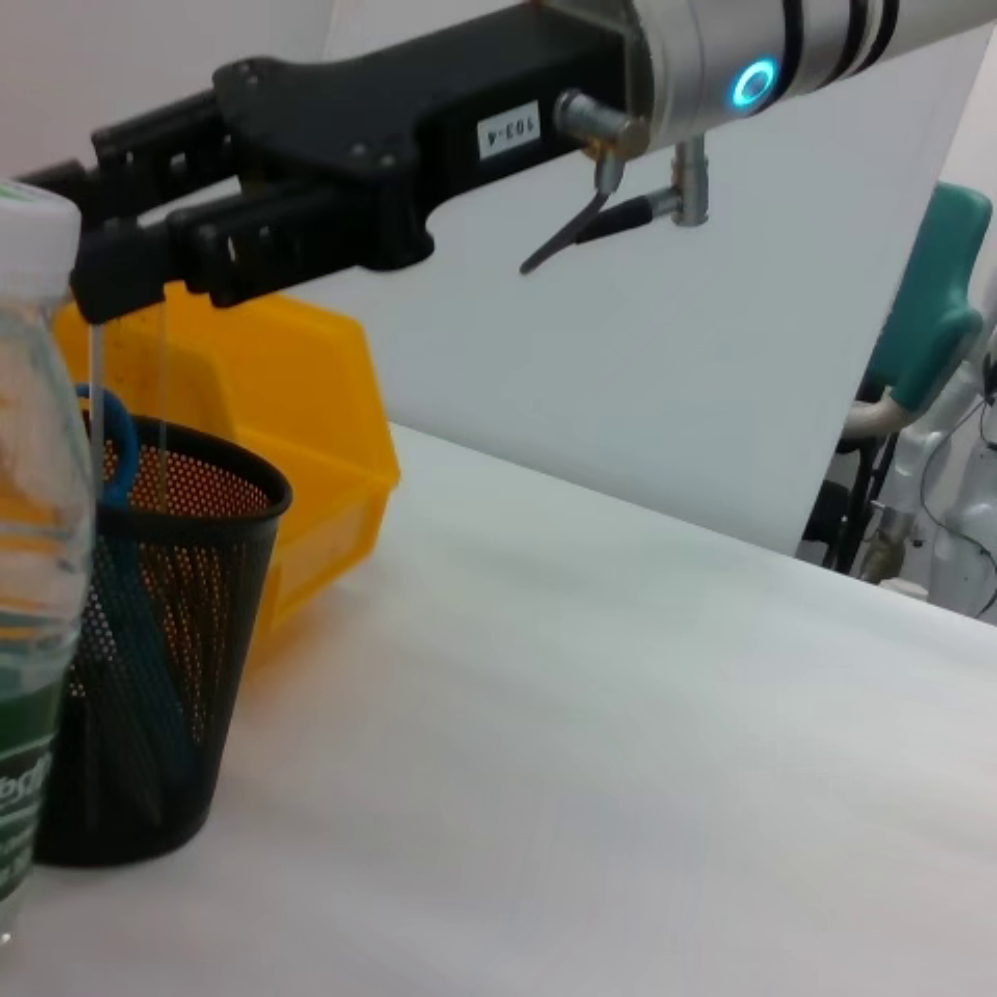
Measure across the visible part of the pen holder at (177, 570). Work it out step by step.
Physical size ≈ 12.5 cm
Opposite edges: (100, 864), (212, 438)
Size in the image = √((212 - 100)² + (864 - 438)²) = 440 px
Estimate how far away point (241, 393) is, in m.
0.544
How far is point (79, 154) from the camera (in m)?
0.624
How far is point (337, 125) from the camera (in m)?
0.335
